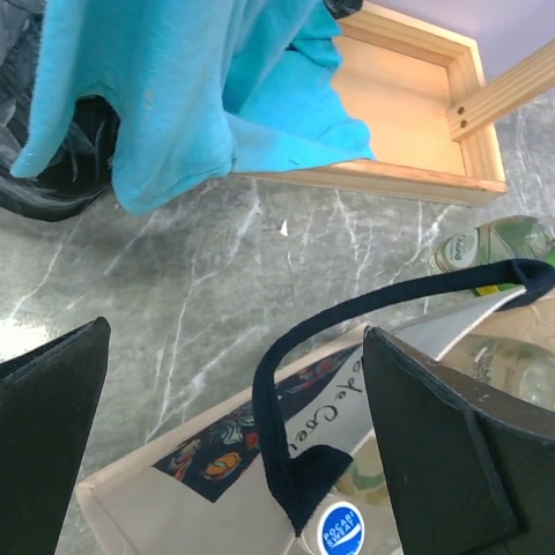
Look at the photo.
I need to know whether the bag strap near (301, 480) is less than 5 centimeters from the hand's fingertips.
no
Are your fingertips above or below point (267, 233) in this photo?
below
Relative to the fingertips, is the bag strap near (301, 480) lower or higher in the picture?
lower
